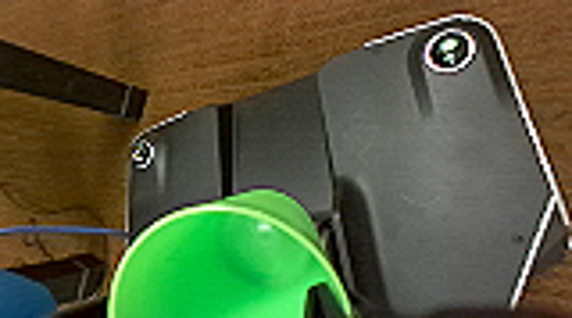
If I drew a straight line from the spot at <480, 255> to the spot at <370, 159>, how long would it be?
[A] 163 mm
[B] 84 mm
A
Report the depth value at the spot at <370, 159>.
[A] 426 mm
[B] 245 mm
A
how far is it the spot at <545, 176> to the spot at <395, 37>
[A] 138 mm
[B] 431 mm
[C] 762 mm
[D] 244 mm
D
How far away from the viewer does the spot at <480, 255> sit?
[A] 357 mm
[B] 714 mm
A
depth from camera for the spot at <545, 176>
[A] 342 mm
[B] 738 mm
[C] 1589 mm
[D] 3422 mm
A
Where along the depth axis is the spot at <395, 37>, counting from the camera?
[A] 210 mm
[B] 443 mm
B
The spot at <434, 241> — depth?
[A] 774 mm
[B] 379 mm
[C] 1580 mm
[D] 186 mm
B
